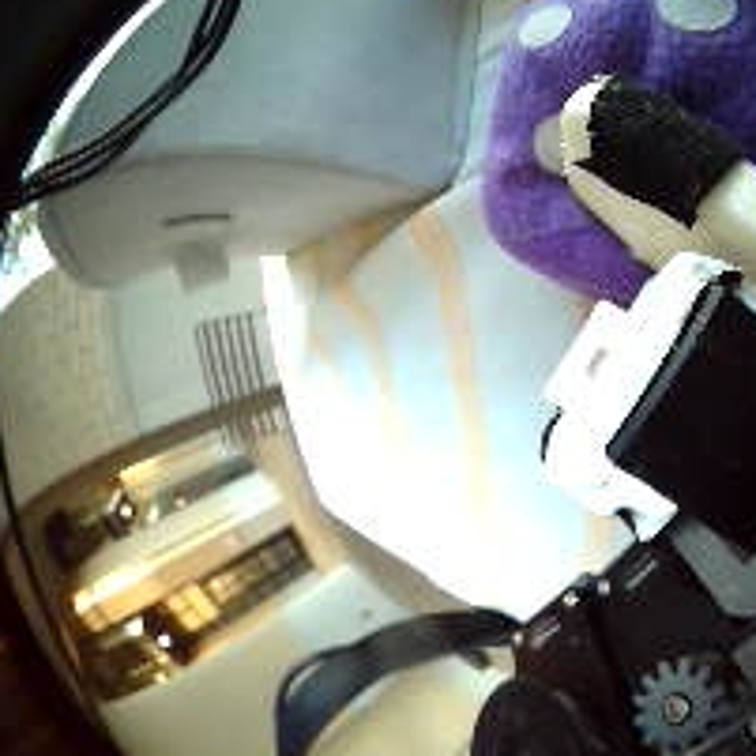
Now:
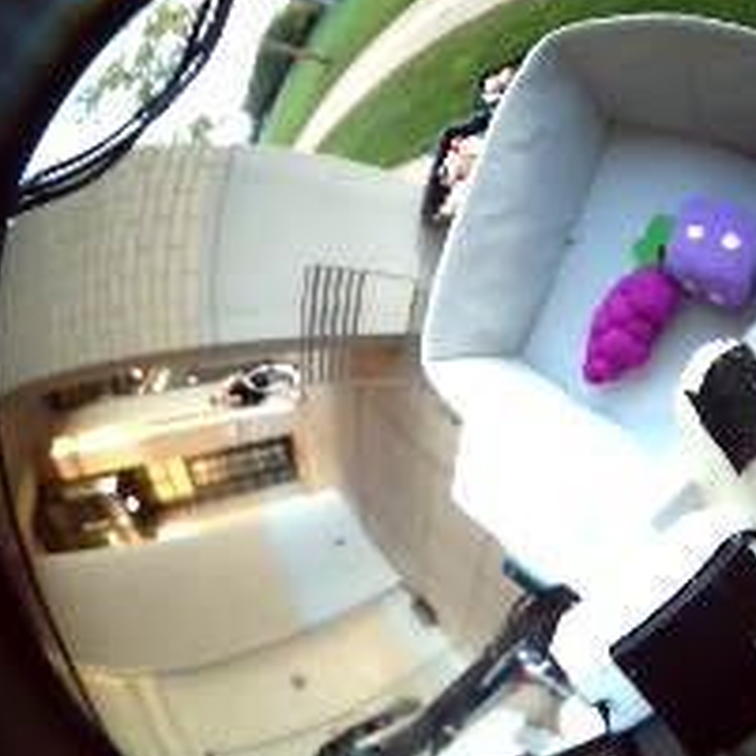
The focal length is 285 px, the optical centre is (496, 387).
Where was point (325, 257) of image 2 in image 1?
[207, 315]
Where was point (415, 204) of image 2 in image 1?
hidden
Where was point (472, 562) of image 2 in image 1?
hidden
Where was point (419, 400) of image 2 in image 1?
hidden
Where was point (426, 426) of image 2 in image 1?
hidden
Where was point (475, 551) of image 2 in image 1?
hidden
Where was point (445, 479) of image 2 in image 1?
hidden
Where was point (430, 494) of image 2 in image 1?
hidden
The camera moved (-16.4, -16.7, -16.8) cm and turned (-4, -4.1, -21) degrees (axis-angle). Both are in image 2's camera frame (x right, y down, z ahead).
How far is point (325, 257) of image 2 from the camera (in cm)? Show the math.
Same point in image 1: (207, 315)
Lens distortion: too large to triangulate
Estimated depth ≈ 104.0 cm
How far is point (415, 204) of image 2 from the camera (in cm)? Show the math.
Same point in image 1: hidden, so can't triangulate
Estimated depth ≈ 124.3 cm
